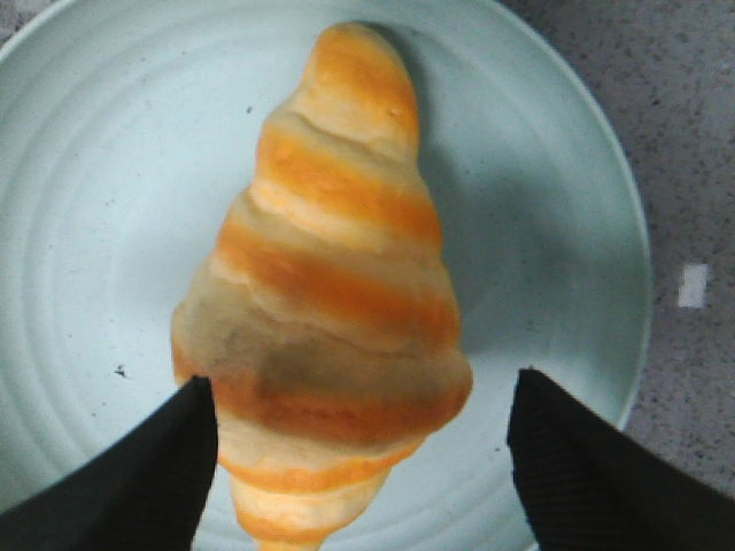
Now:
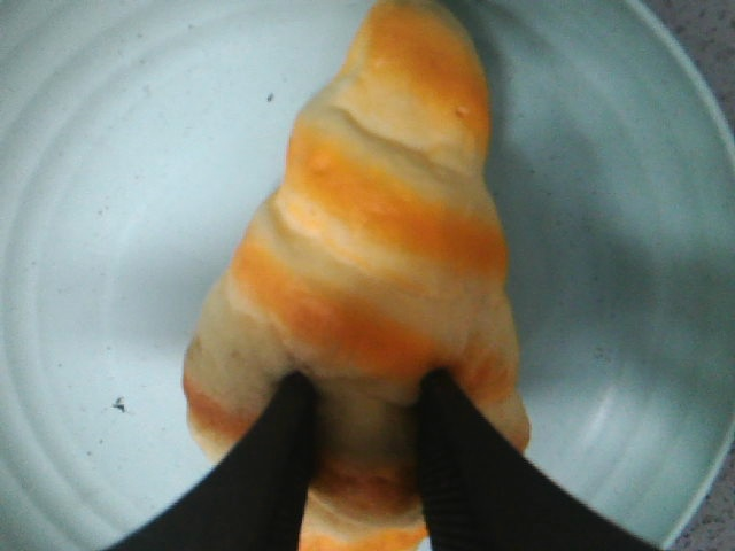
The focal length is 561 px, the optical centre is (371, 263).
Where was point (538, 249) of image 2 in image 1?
[474, 236]
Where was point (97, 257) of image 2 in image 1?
[103, 242]
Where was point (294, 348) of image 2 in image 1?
[265, 300]
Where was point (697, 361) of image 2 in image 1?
[610, 329]
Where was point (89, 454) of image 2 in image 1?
[92, 414]
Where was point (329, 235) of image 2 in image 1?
[293, 214]
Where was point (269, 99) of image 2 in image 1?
[248, 111]
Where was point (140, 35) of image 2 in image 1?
[144, 59]
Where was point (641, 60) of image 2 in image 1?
[544, 78]
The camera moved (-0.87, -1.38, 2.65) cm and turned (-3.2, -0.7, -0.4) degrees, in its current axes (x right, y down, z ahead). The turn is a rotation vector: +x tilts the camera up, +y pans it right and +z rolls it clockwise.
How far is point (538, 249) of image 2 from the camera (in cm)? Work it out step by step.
Match in image 1: (474, 236)
Lens distortion: small
With the camera's turn undone = (474, 236) rotated by (3.2, 0.7, 0.4) degrees = (482, 205)
Parallax in x = 482 - 538 = -56 px
Pixels from centre = 482 - 371 = 111 px
Depth = (focal length * move right - pixels from centre * move ahead) / parallax = (561 * (-0.87) - 111 * 2.65) / (-56) = (-488.07 - 294.15) / (-56) = -782.22 / (-56) = 14.0 cm
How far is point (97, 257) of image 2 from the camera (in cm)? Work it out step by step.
Match in image 1: (103, 242)
Lens distortion: small
With the camera's turn undone = (103, 242) rotated by (3.2, 0.7, 0.4) degrees = (111, 209)
Parallax in y = 209 - 257 = -48 px
Pixels from centre = 209 - 263 = -54 px
Depth = (focal length * move down - pixels from centre * move ahead) / parallax = (561 * (-1.38) - (-54) * 2.65) / (-48) = (-774.18 - (-143.1)) / (-48) = -631.08 / (-48) = 13.1 cm
